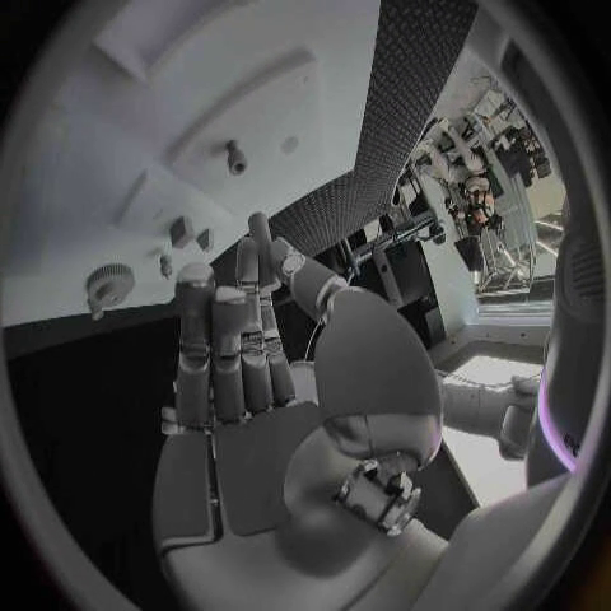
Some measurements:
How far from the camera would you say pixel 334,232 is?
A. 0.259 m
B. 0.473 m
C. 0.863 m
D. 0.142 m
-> B
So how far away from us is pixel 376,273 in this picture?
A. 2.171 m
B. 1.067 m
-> B
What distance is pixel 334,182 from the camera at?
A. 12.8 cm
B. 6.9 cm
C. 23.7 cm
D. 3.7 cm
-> C
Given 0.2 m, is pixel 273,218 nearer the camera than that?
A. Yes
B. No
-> B
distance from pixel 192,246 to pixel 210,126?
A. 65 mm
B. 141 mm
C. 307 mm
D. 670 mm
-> B
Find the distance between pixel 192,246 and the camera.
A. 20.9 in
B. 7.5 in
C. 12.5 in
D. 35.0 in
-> B
